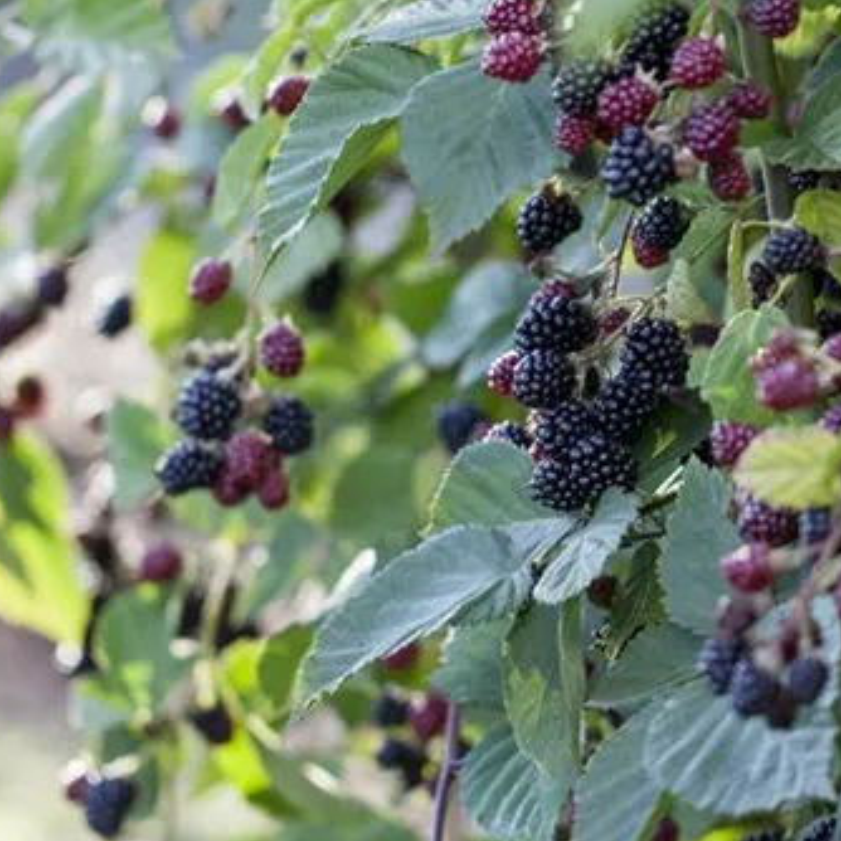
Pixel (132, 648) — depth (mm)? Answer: Approximately 1680 mm
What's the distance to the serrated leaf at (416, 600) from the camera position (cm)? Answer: Approximately 117.9 cm
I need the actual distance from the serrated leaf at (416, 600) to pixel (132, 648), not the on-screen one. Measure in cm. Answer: Approximately 52.5 cm
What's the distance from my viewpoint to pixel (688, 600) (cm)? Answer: Approximately 111.8 cm
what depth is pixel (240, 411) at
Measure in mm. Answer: Approximately 1400 mm
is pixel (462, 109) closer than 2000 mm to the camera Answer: Yes
